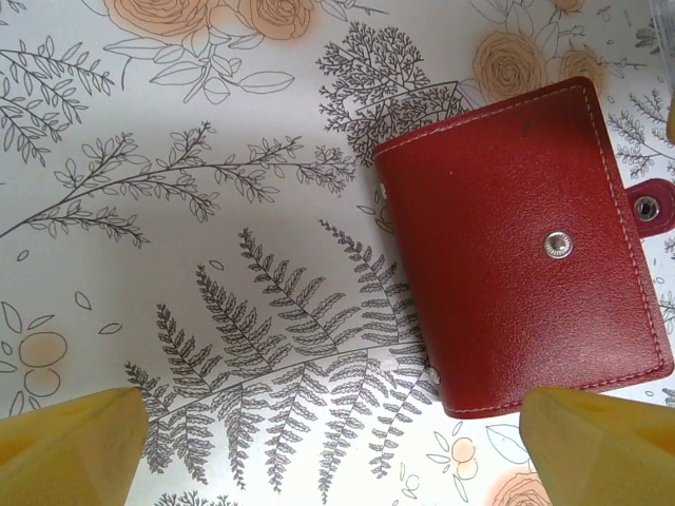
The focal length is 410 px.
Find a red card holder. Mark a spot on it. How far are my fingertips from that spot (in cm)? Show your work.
Where the fingertips would meet: pixel (348, 404), depth ≈ 9.4 cm
Red card holder: pixel (509, 205), depth ≈ 13.9 cm
Forward = object depth - fingertip depth = 13.9 - 9.4 = 4.5 cm
Right of the fingertips ≈ 5.6 cm
Down from the fingertips ≈ -5.1 cm
Total distance = sqrt(forward^2 + right^2 + down^2) = sqrt(4.5^2 + 5.6^2 + (-5.1)^2) = 8.8 cm
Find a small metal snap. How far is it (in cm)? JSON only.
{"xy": [559, 242], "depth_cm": 13.8}
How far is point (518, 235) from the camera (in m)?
0.14
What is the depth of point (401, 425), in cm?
15.9
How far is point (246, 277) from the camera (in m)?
0.15
